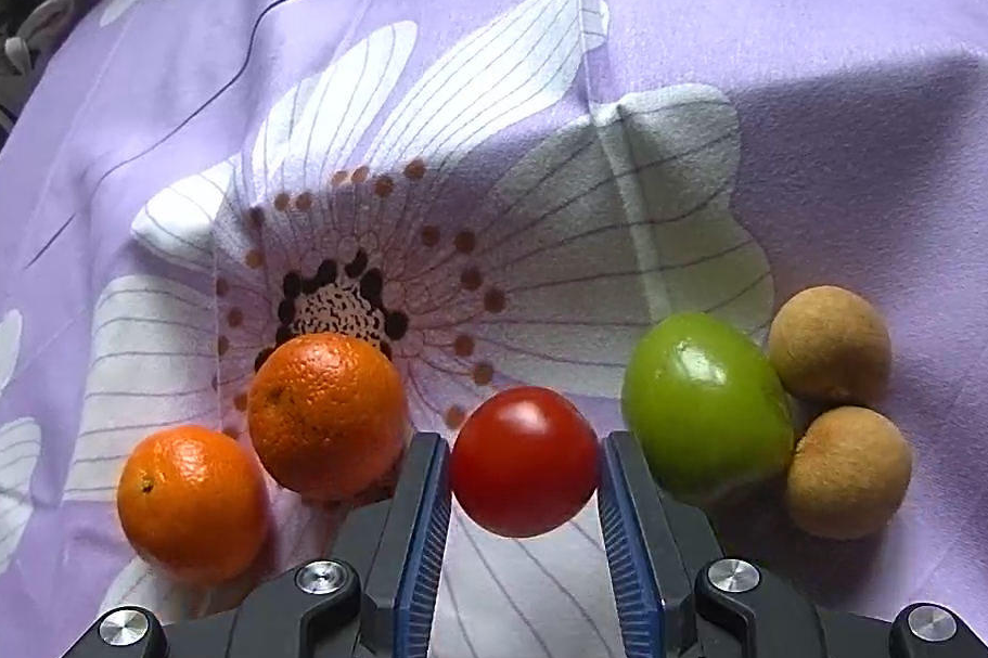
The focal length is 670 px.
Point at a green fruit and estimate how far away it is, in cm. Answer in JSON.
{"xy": [704, 404], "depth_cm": 11.9}
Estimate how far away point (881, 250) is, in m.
0.132
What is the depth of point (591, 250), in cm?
15.7
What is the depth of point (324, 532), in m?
0.168
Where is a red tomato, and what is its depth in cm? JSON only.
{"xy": [524, 467], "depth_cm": 11.1}
